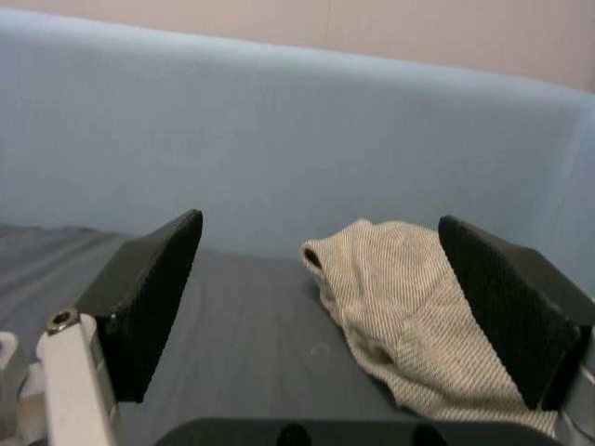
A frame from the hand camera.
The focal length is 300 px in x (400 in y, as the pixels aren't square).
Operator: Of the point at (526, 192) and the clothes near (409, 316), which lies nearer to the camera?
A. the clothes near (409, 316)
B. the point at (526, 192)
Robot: A
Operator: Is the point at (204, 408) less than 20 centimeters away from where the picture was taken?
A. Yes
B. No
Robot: B
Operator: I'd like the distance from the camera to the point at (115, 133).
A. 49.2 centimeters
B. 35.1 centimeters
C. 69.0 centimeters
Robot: C
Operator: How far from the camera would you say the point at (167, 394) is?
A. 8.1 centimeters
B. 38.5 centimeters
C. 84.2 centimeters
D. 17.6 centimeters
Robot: B
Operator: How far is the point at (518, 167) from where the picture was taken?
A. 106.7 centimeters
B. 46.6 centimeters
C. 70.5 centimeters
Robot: C
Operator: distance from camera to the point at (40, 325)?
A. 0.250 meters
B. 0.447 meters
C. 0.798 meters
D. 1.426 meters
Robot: B
